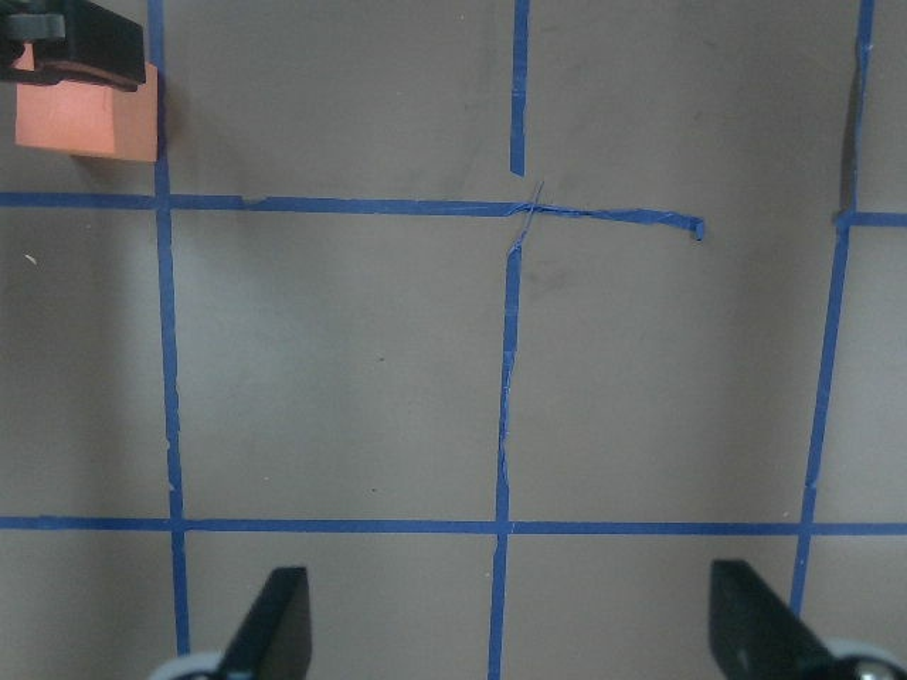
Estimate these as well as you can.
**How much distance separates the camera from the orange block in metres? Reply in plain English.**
Estimated at 0.381 m.

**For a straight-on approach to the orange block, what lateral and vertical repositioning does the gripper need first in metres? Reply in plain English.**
About 0.235 m left and 0.164 m up.

